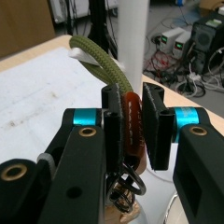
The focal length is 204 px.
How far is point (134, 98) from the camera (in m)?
0.121
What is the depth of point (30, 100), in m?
0.421
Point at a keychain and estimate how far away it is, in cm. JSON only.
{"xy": [132, 126], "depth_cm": 11.0}
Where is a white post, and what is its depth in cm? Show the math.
Position in the image: (132, 42)
Opposite edges: (118, 49), (144, 49)
Apparent size = 144 - 118 = 26 px
True size ≈ 2.0 cm
Depth = focal length * true size / apparent size = 204 * 2.0 / 26 = 15.7 cm
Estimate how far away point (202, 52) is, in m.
1.410
